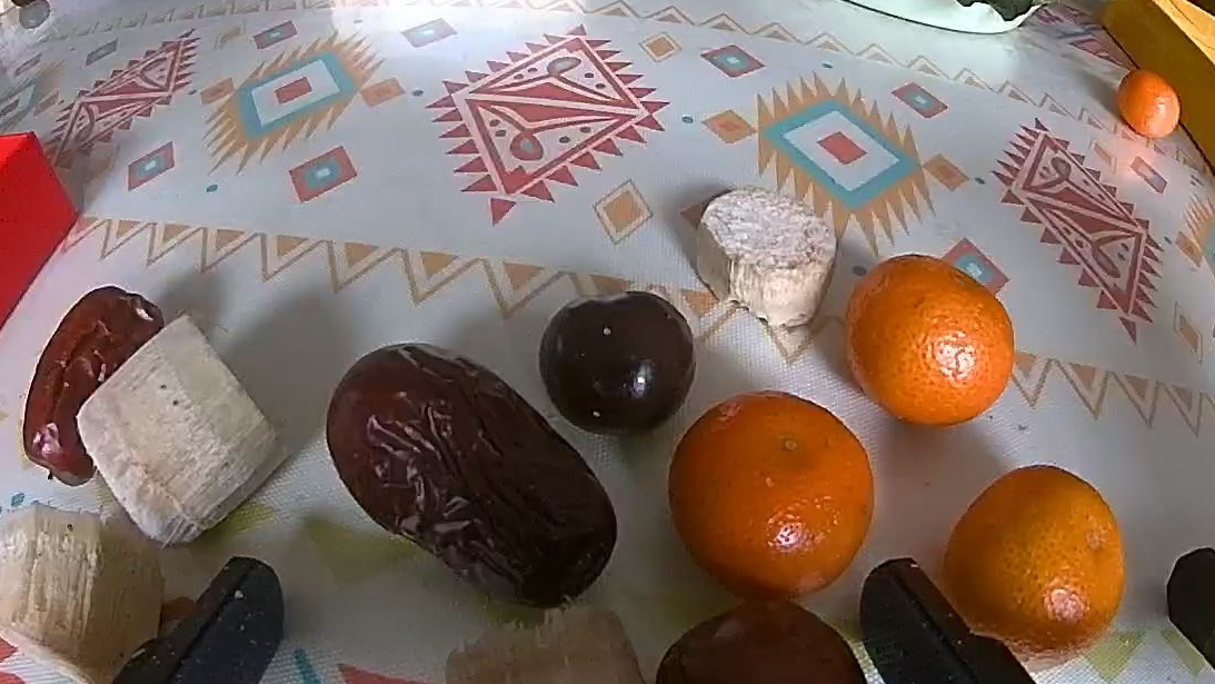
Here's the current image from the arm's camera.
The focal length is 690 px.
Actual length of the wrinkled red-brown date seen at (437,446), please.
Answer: 2.0 in
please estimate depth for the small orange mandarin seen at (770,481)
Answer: 3.8 in
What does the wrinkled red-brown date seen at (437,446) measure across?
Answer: 1.1 in
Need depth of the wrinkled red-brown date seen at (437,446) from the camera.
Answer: 3.8 in
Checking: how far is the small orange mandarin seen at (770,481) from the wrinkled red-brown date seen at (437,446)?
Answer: 1.9 in
